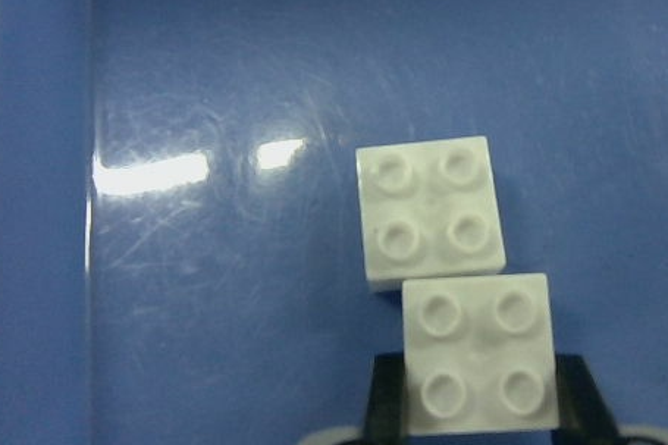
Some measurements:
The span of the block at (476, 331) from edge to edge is 3.1 centimetres.
